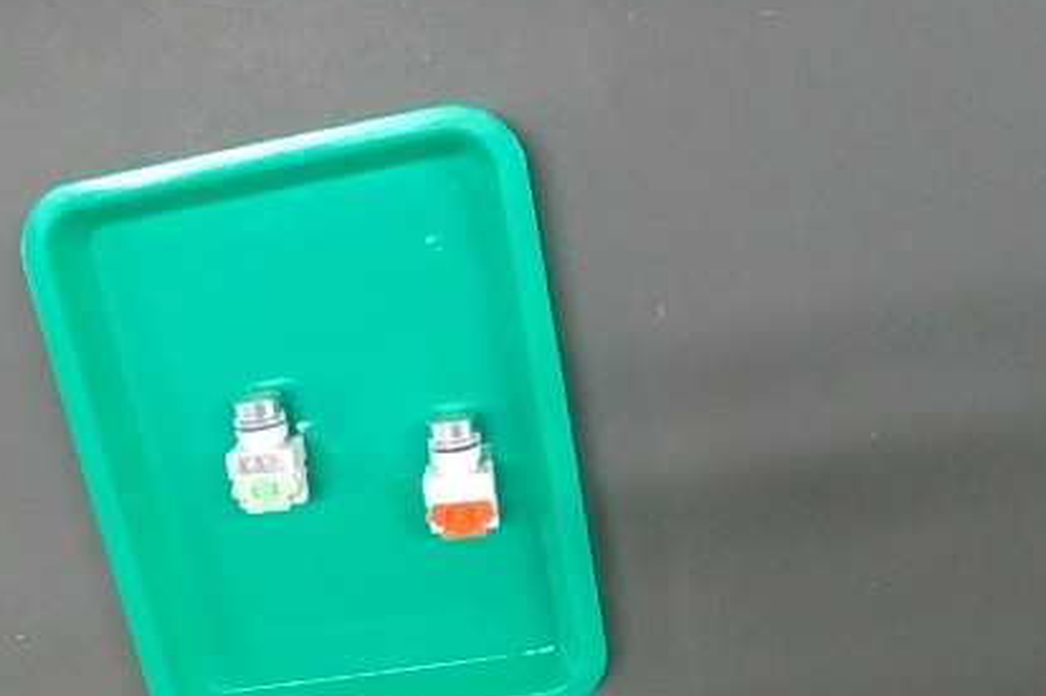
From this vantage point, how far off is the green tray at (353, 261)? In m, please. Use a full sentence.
In camera coordinates, the green tray at (353, 261) has a depth of 0.518 meters.
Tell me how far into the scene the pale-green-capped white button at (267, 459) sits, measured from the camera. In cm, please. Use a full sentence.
Measured from the camera, the pale-green-capped white button at (267, 459) is 52.1 centimeters away.
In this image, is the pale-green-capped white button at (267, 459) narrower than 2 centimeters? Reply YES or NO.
NO
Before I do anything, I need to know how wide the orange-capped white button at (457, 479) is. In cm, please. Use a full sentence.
Width-wise, the orange-capped white button at (457, 479) comes in at 3.7 centimeters.
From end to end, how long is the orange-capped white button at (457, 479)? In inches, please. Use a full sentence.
A ruler laid along the orange-capped white button at (457, 479) would read about 2.5 inches.
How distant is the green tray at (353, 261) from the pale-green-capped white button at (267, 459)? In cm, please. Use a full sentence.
The straight-line distance between the pale-green-capped white button at (267, 459) and the green tray at (353, 261) is 11.4 centimeters.
